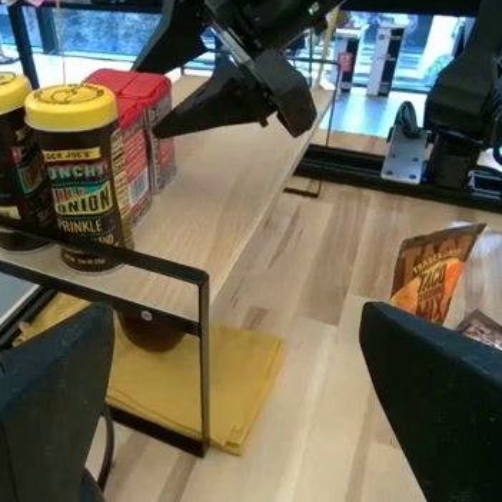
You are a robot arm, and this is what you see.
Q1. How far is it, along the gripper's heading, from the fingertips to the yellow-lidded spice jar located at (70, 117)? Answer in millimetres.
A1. About 151 millimetres.

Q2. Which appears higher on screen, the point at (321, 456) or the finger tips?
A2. In the photo, the finger tips appear higher than the point at (321, 456).

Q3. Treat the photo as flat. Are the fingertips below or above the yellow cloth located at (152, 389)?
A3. The fingertips appear above the yellow cloth located at (152, 389) in the photo.

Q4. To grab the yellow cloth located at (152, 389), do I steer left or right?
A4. The yellow cloth located at (152, 389)? left.

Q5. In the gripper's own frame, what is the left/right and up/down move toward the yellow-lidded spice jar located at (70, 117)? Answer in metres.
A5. Go 0.071 metres left and 0.038 metres up.

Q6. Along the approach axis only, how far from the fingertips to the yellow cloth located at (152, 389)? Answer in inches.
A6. The yellow cloth located at (152, 389): 9.1 inches.

